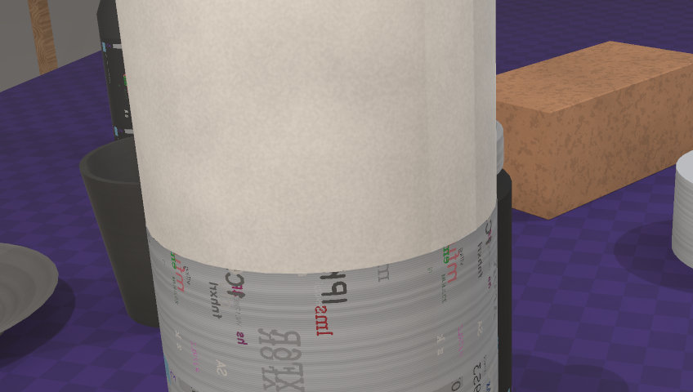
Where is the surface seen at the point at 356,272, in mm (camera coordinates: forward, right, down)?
(223, 2, 16)

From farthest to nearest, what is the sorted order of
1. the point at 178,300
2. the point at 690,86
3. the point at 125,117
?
the point at 125,117 → the point at 690,86 → the point at 178,300

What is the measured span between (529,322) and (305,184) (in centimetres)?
32.7

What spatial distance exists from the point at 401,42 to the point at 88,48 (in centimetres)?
431.8

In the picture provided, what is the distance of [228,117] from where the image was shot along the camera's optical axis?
0.213 m

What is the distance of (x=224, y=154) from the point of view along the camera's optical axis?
0.216 meters

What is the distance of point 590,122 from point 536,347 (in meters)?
0.198

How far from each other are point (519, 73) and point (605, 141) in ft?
0.261

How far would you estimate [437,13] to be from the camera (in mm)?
212

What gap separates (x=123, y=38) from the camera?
0.231m

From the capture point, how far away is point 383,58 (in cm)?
20.8

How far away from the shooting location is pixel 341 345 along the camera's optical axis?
0.748ft

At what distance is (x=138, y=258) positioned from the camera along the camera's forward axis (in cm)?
51.6

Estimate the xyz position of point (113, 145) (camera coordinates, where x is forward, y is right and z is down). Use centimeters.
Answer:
(55.6, -12.5, -2.7)

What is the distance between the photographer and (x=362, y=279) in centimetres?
22.4

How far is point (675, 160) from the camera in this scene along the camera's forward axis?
71.6 centimetres

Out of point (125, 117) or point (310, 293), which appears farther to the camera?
point (125, 117)

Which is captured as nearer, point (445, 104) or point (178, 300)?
point (445, 104)

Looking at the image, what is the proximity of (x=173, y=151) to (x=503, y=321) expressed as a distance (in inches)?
6.27

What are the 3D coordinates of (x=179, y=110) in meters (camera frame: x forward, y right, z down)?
(0.219, -0.035, -0.018)

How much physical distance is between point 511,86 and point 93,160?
276mm

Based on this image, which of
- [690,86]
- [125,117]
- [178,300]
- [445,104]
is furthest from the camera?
[125,117]

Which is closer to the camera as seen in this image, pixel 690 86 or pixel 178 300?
pixel 178 300
